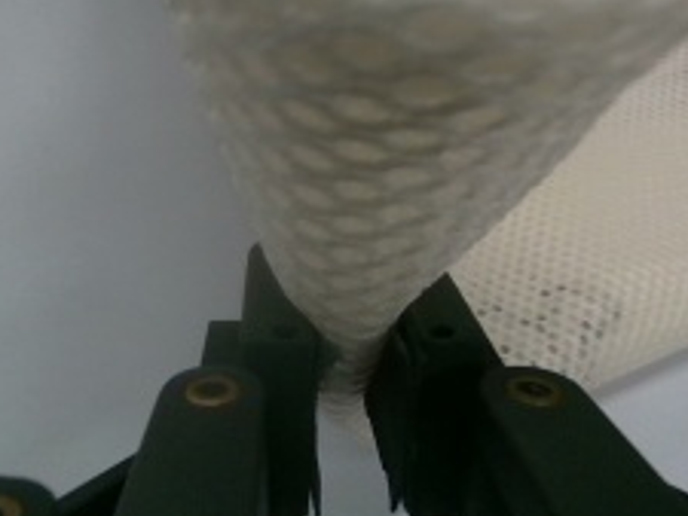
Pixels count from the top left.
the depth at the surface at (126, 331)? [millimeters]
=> From the viewpoint of this photo, the surface at (126, 331) is 171 mm away.
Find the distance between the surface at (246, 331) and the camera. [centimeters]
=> The surface at (246, 331) sits 8.2 cm from the camera.
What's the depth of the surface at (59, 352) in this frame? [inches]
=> Along the camera's viewing axis, the surface at (59, 352) is 6.4 in out.
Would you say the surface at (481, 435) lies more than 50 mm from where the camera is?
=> Yes.
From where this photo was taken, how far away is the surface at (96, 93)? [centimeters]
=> The depth of the surface at (96, 93) is 21.0 cm.
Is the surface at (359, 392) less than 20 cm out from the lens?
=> Yes.
